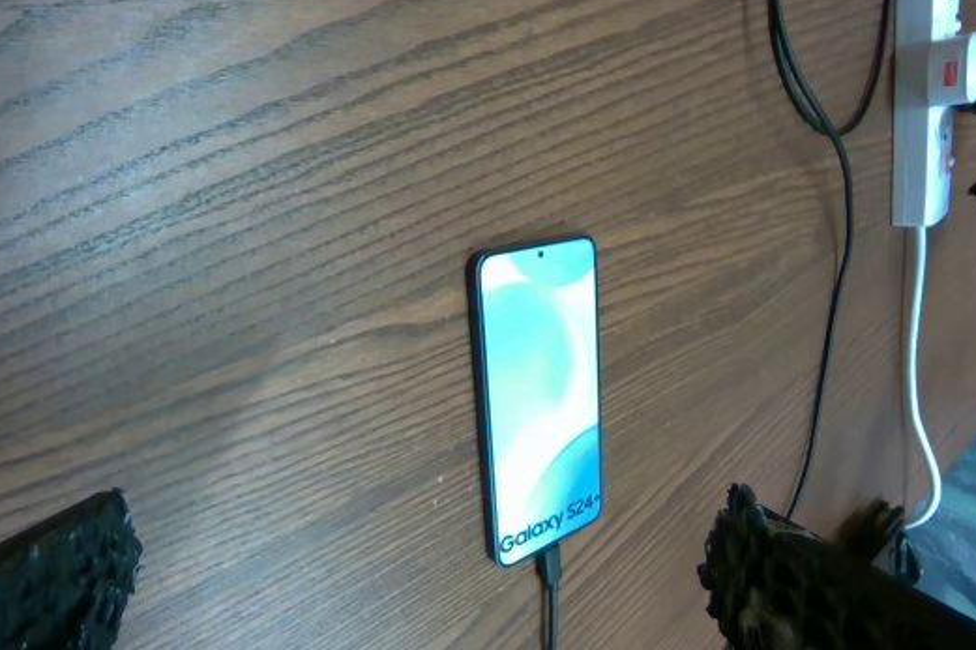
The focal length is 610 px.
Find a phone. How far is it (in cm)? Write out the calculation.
Location: (534, 281)
Opposite edges: (532, 243), (539, 548)
Size in pixels = √((539 - 532)² + (548 - 243)²) = 305 px
Real size ≈ 15.5 cm
Distance from the camera = focal length · real size / size in pixels = 610 · 15.5 / 305 = 31.0 cm
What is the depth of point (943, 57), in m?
0.457
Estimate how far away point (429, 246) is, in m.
0.258
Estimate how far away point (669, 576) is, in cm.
40.1
